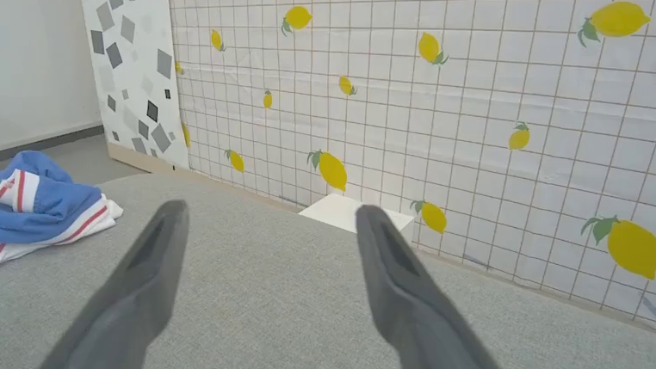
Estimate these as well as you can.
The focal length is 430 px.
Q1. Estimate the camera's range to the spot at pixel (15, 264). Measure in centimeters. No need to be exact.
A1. 38 centimeters

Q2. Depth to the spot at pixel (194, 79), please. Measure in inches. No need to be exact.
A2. 49 inches

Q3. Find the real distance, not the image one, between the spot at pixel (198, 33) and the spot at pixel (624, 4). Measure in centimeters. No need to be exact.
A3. 95 centimeters

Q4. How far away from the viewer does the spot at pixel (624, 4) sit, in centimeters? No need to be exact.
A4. 68 centimeters

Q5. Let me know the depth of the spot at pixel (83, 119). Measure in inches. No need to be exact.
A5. 76 inches

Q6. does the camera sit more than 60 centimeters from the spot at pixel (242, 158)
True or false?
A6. true

